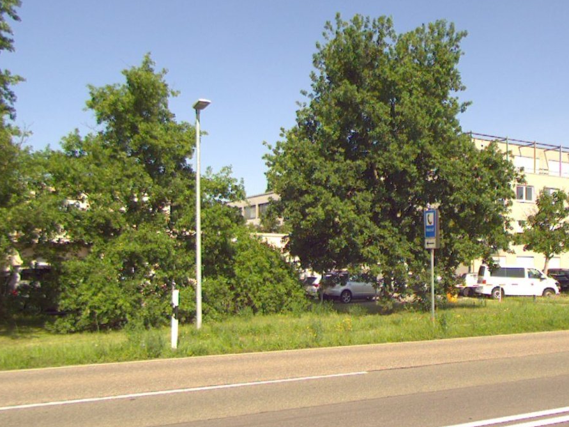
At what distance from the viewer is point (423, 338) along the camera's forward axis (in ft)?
40.5

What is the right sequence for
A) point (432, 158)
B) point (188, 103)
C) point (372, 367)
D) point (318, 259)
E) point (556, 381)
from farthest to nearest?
point (318, 259)
point (432, 158)
point (188, 103)
point (372, 367)
point (556, 381)

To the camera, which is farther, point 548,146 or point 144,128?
point 548,146

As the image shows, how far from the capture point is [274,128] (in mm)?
24899

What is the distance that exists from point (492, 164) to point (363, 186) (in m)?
4.92

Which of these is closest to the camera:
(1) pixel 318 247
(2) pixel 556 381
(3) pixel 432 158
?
(2) pixel 556 381

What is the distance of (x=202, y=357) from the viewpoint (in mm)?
9860

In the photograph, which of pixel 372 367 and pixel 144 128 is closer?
pixel 372 367

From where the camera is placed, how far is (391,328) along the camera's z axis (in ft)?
42.7

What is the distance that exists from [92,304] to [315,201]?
790cm

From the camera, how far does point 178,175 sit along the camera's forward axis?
76.4ft

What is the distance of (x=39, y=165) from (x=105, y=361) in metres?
11.9

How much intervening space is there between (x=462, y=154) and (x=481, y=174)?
2514 mm

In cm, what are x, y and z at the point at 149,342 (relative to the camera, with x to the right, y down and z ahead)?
(-229, 212, 1075)

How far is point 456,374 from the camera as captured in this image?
786 centimetres

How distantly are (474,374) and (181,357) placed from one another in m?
4.58

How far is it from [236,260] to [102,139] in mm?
6248

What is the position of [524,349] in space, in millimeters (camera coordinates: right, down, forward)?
(3968, 2163, 10051)

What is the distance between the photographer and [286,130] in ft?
82.6

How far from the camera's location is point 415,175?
828 inches

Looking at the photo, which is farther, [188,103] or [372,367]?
[188,103]

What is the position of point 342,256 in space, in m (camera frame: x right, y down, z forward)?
(2.33, 1.66, 24.88)

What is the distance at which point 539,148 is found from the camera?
207ft
